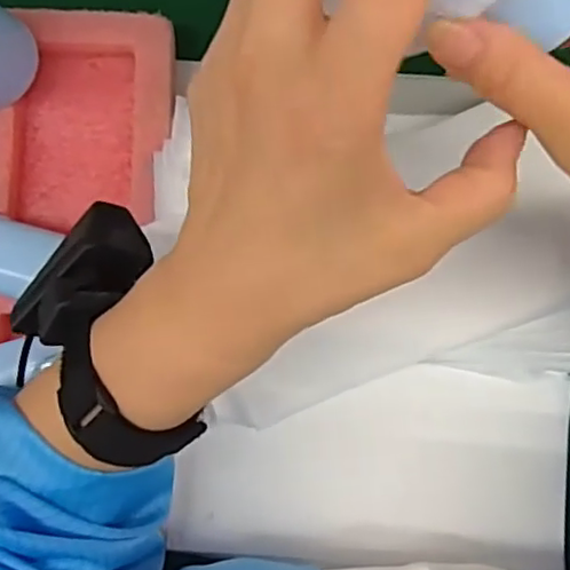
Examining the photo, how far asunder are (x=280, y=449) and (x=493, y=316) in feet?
0.46

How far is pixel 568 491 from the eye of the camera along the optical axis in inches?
15.59

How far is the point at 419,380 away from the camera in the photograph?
41.9 cm

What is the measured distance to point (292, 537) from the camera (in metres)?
0.39

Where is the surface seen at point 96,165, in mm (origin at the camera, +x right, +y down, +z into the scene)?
(-110, -69, 407)

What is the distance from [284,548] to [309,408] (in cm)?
7.9

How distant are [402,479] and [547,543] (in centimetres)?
8.7

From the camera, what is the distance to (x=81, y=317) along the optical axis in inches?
10.83

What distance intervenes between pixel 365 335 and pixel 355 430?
0.06m

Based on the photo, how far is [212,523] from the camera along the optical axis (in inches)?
15.42

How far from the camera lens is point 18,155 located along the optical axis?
1.318ft

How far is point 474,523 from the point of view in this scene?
399 millimetres

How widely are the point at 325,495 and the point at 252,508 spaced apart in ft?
0.14

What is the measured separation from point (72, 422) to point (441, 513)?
229 mm

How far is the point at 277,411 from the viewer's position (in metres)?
0.40

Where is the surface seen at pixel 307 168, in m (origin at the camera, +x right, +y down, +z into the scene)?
(0.006, -0.031, 0.190)

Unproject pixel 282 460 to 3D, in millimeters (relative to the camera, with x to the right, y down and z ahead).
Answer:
(-2, 100, 396)

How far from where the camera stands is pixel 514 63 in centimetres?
20.7
